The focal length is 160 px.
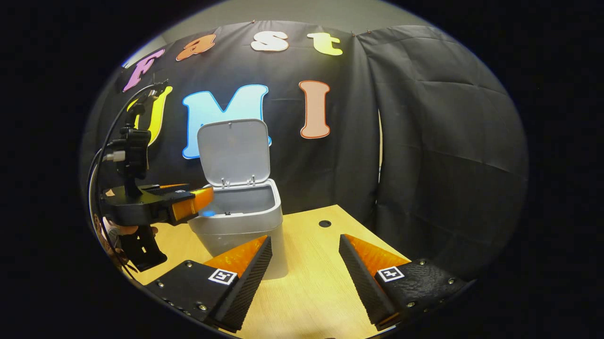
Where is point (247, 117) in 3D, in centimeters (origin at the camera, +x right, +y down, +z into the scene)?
(-22.0, -25.3, 53.1)

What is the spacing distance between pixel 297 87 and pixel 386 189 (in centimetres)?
73.3

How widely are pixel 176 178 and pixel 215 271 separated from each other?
0.659 meters

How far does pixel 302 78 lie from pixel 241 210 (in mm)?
687

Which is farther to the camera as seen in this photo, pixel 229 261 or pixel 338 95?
pixel 338 95

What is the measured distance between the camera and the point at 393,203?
26.89 inches

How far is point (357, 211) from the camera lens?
864 mm

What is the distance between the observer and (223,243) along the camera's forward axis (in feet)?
0.848

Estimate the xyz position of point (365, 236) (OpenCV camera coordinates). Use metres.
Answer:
(0.267, 0.299, 0.547)

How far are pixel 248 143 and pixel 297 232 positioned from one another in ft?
1.510

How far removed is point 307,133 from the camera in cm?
65.6

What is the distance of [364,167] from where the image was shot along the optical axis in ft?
2.549

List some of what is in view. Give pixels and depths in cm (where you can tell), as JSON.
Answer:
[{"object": "cable", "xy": [98, 158]}, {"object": "wooden table", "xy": [311, 287], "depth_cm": 31.6}, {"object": "bin", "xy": [238, 226], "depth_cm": 25.7}]

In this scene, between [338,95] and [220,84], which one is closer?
[220,84]

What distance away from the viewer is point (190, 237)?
48.1cm

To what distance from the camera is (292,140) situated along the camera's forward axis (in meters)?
0.640

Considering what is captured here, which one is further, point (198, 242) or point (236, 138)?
point (198, 242)

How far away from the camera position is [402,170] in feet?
2.022
